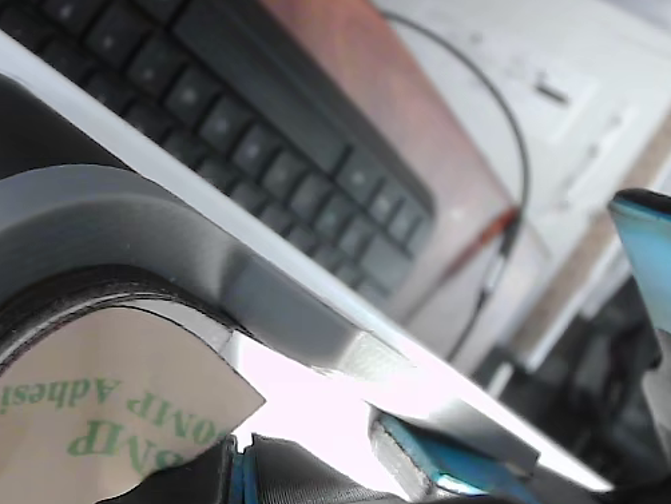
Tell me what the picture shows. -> A tilted close-up view shows a curved grey part and tan paper with green print in front of a black laptop-style keyboard, with a dark cable and blue-tipped pieces nearby.
Compare the depth of the spot at pixel [408, 379] and the black keyboard seen at [219, 91]. Which is farther? -> The black keyboard seen at [219, 91]
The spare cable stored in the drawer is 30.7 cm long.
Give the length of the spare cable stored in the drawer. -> The spare cable stored in the drawer is 30.7 cm long.
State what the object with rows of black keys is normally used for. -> Typing on a computer
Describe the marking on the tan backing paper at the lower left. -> It has green printed lettering that appears upside down, including the letters "MP" and part of the word "Adhesive".
